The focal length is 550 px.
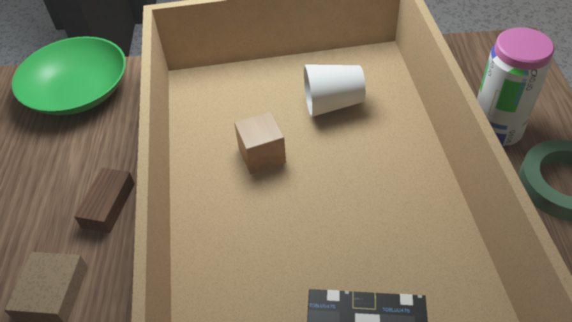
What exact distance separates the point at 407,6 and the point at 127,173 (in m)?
0.47

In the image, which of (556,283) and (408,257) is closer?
(556,283)

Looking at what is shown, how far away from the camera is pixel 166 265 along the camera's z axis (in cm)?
63.6

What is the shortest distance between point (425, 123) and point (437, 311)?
28.8cm

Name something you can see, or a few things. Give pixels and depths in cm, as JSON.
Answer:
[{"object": "block", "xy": [260, 142], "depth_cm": 71.4}, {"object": "box", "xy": [46, 288], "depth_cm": 62.3}, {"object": "cup", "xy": [332, 87], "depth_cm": 76.4}, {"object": "jar", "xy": [514, 81], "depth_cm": 66.9}]

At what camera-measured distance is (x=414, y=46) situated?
82.0cm

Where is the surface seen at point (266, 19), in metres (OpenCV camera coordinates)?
(-0.030, -0.217, 0.849)

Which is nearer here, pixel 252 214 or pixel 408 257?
pixel 408 257

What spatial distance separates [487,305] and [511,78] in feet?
0.89

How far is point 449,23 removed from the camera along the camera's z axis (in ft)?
6.47

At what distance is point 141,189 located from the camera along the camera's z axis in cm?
59.2

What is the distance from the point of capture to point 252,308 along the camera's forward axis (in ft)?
2.04

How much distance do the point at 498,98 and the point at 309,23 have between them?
12.46 inches

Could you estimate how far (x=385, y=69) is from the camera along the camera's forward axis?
0.87m

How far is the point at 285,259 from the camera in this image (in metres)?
0.66

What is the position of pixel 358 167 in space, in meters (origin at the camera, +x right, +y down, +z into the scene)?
(0.098, 0.008, 0.748)

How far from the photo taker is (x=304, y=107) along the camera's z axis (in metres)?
0.83

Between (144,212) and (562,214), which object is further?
(562,214)
